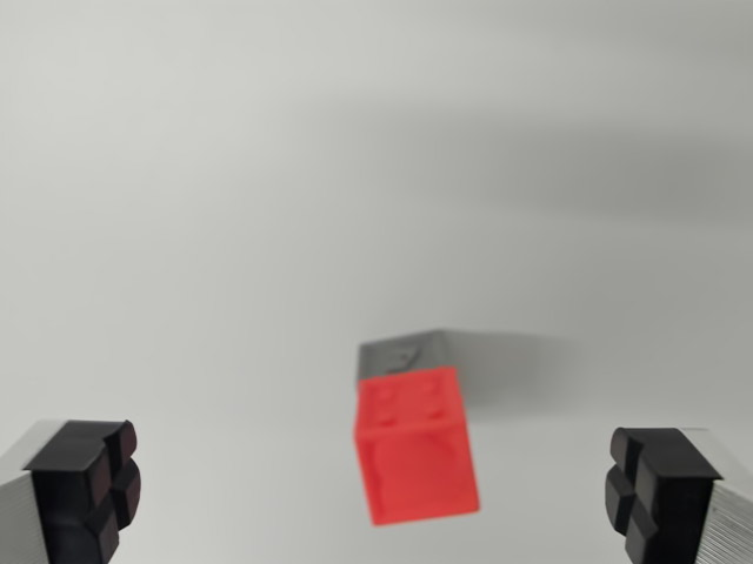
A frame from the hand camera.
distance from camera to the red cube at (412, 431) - 279 mm
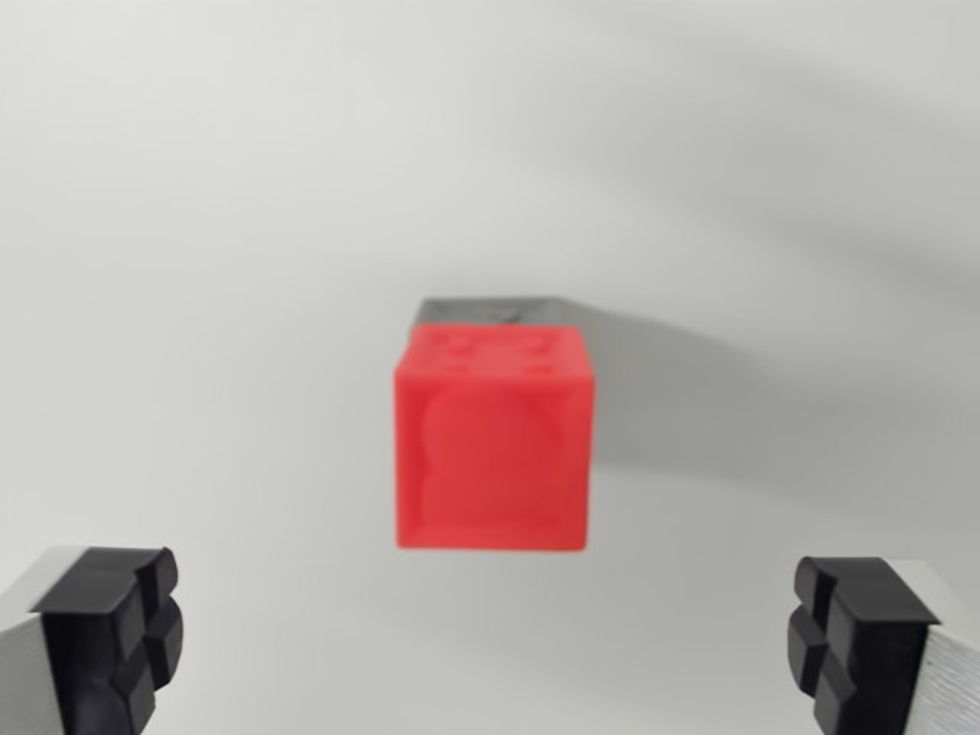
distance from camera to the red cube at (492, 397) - 206 mm
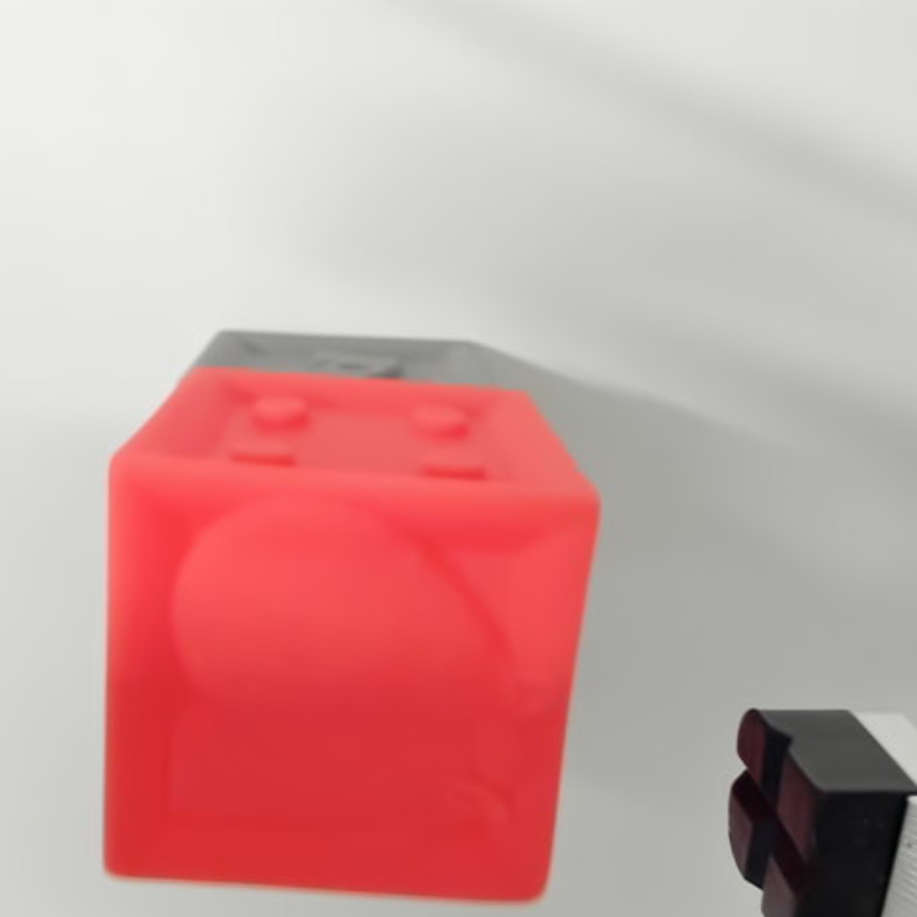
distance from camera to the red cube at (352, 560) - 108 mm
